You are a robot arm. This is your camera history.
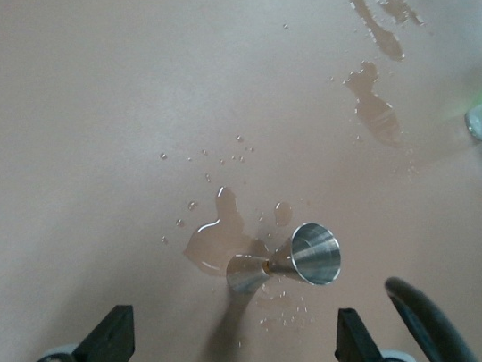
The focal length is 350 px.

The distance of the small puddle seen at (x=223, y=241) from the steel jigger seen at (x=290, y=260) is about 114 millimetres.
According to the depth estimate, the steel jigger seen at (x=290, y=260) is 256 millimetres from the camera.
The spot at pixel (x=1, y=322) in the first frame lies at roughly 253 millimetres from the camera.
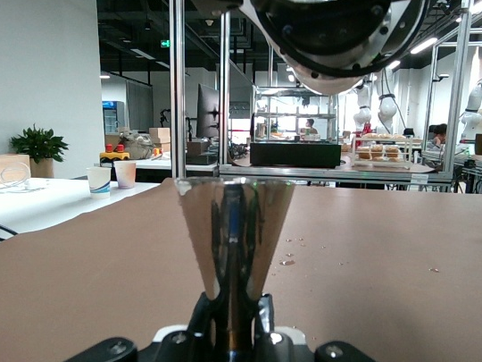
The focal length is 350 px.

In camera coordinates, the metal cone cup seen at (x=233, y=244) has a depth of 112 millimetres.
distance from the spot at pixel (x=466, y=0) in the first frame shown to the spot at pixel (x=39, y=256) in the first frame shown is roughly 1169 millimetres
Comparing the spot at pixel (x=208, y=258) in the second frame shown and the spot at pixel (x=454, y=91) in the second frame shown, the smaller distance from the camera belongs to the spot at pixel (x=208, y=258) in the second frame shown.
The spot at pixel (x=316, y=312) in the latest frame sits 363 millimetres from the camera.
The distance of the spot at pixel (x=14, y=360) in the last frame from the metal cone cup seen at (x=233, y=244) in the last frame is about 287 millimetres.
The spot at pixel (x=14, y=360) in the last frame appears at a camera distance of 289 millimetres.
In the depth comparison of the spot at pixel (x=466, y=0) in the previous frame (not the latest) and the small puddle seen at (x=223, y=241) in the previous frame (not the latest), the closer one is the small puddle seen at (x=223, y=241) in the previous frame (not the latest).
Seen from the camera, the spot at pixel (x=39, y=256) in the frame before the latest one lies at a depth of 277 millimetres.
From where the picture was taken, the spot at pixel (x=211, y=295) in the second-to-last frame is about 329 millimetres away.
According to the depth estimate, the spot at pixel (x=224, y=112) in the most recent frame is 1818 millimetres from the camera.
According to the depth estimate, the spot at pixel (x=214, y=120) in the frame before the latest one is 403 millimetres from the camera.
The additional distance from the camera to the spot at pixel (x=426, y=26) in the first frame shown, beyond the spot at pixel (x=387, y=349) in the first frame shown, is 364 millimetres.
